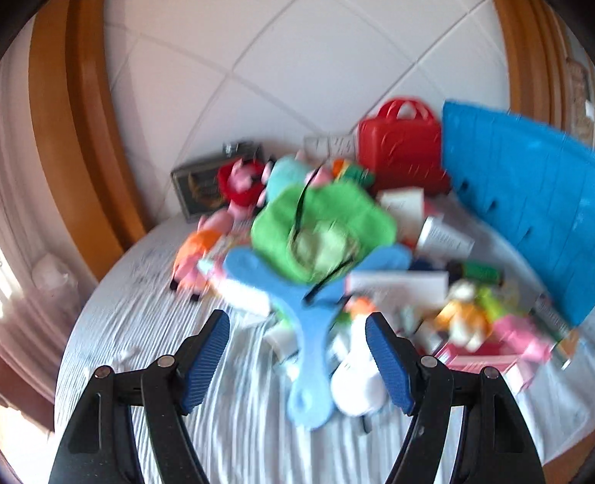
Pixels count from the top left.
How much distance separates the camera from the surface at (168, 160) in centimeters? The camera is separated from the surface at (168, 160) by 69.6 cm.
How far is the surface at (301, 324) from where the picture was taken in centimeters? The camera depth at the surface at (301, 324) is 26.9 cm.
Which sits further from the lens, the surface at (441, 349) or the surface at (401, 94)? Of the pair the surface at (401, 94) and the surface at (441, 349), the one farther out is the surface at (401, 94).
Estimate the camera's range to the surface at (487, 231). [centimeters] The depth of the surface at (487, 231) is 43.9 cm.
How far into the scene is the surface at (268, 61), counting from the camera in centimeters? The z-distance from the camera to the surface at (268, 61) is 54.8 cm.
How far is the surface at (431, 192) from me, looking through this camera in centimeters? The z-distance from the camera to the surface at (431, 192) is 60.8 cm.
